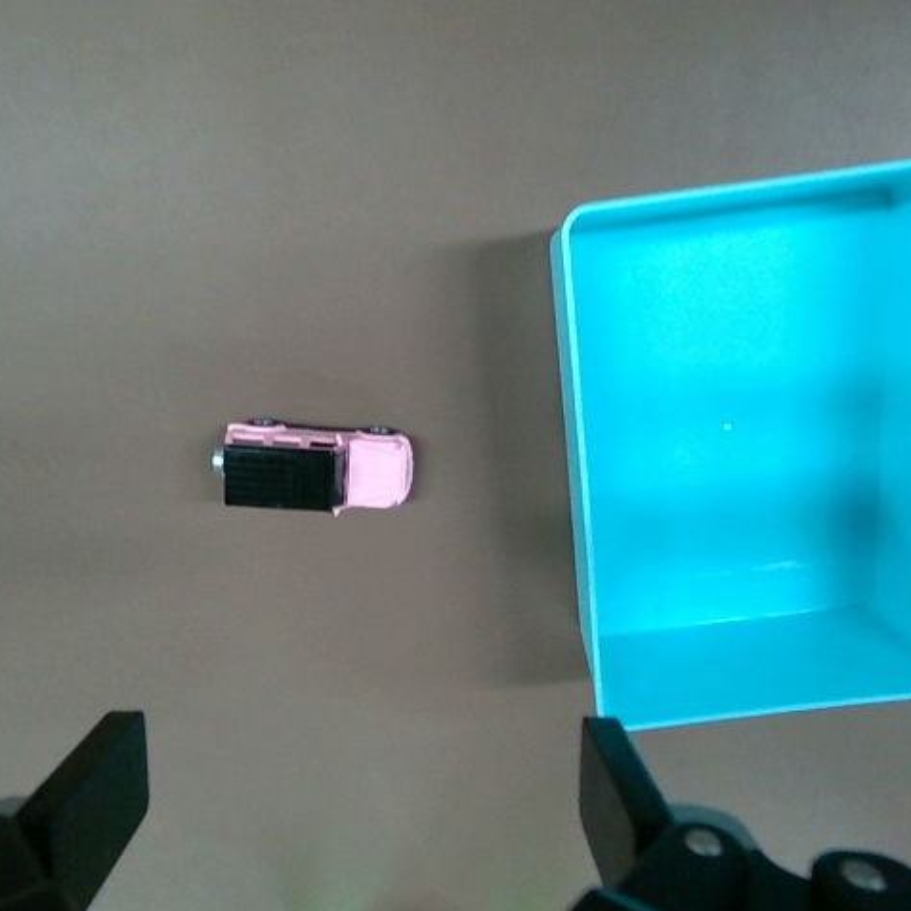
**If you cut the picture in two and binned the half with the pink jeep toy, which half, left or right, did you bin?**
Left.

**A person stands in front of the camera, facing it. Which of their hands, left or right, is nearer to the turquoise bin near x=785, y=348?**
Left.

